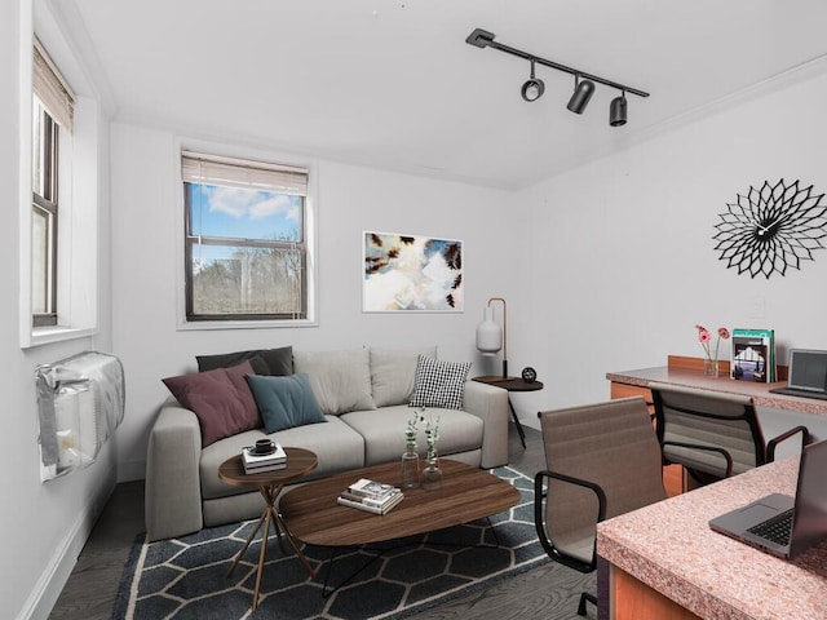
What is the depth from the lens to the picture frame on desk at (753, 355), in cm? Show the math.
Opposite edges: (753, 328), (753, 381)
Physical span parallel to the image plane ≈ 32.0 cm
Span in pixels = 381 - 328 = 53 px
Focal length ≈ 440 px
Depth = focal length · physical span / span in pixels = 440 · 32.0 / 53 = 265.7 cm
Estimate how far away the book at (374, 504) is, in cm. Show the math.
Opposite edges: (337, 502), (403, 497)
Physical span parallel to the image plane ≈ 31.0 cm
Span in pixels = √((403 - 337)² + (502 - 497)²) = 66 px
Depth = focal length · physical span / span in pixels = 440 · 31.0 / 66 = 206.7 cm
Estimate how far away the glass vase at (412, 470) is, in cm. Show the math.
Opposite edges: (410, 451), (410, 489)
Physical span parallel to the image plane ≈ 19.9 cm
Span in pixels = 489 - 451 = 38 px
Depth = focal length · physical span / span in pixels = 440 · 19.9 / 38 = 230.4 cm
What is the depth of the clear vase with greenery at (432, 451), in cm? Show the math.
Opposite edges: (432, 420), (432, 488)
Physical span parallel to the image plane ≈ 35.6 cm
Span in pixels = 488 - 420 = 68 px
Depth = focal length · physical span / span in pixels = 440 · 35.6 / 68 = 230.4 cm
